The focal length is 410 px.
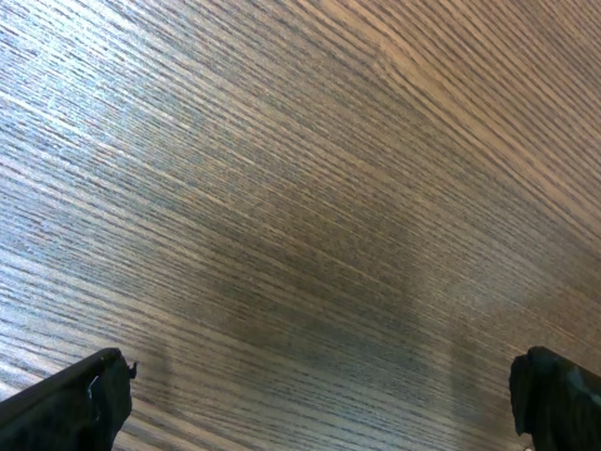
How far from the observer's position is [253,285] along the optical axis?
0.412 ft

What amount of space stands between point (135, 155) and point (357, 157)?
0.212 ft

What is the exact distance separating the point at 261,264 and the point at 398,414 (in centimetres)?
7.4

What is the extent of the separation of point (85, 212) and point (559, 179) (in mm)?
160

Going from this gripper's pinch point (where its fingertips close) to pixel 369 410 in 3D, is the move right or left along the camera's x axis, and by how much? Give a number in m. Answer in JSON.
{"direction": "right", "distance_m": 0.019}

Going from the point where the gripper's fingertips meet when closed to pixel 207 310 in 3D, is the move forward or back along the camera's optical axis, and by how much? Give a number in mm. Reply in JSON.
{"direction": "forward", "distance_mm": 28}

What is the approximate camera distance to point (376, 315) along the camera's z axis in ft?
0.446

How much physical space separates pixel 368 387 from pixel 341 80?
102 mm

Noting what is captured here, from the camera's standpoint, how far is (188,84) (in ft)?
0.378

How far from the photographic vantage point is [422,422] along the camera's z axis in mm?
145

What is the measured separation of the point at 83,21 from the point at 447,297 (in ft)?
0.452

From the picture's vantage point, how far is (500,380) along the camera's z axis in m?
0.151

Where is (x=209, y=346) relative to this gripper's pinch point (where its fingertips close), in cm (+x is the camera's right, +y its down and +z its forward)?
(-3.3, 0.2, 3.0)

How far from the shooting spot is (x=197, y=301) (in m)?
0.122

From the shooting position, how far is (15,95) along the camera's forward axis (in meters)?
0.107

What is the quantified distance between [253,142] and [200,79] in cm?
2.2

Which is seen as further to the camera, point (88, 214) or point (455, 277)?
point (455, 277)

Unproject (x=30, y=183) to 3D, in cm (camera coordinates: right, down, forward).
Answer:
(-7.0, -1.1, 11.0)

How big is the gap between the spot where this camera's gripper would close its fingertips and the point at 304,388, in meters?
0.043

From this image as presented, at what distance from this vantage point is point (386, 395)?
140mm

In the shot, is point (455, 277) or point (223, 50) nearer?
point (223, 50)

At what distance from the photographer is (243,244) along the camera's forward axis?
0.405ft

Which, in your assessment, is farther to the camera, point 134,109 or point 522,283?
point 522,283

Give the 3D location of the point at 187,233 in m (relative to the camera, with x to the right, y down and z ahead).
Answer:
(-0.032, 0.002, 0.120)

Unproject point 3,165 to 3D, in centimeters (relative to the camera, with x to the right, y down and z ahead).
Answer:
(-7.6, -1.5, 10.8)
